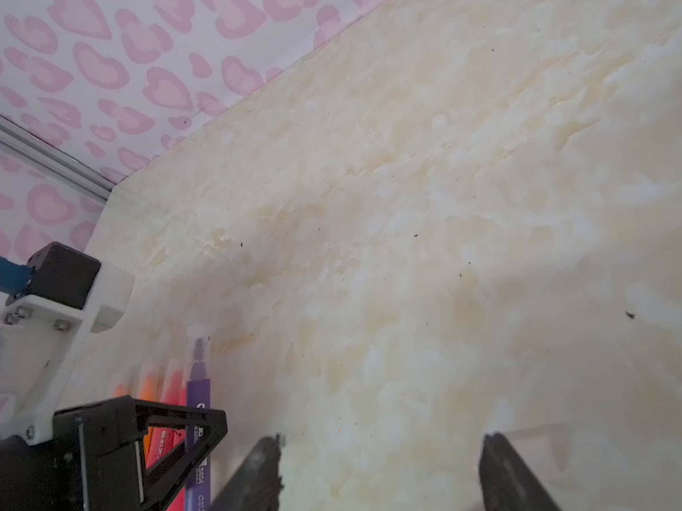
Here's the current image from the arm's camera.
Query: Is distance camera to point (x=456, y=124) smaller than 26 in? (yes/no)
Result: Yes
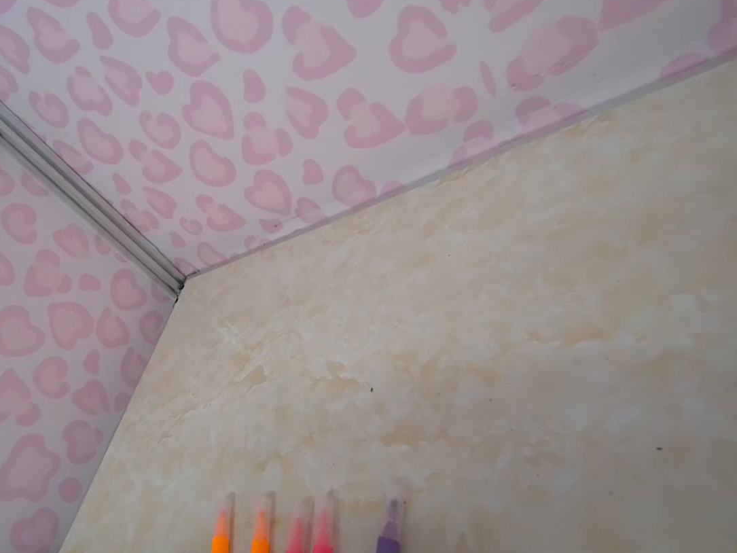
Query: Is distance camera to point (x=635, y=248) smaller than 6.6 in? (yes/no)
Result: No
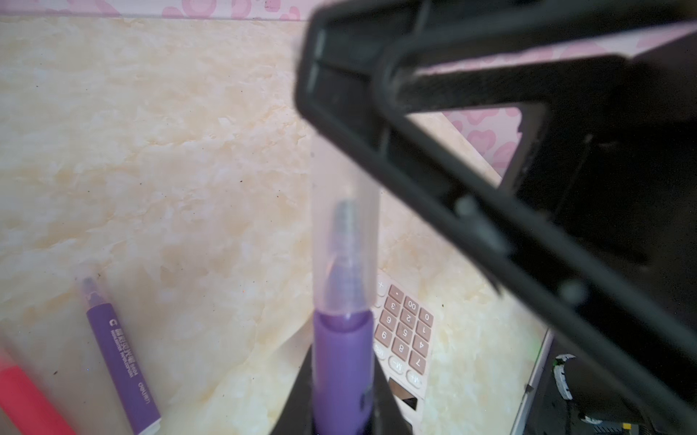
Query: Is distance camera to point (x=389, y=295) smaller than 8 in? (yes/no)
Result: No
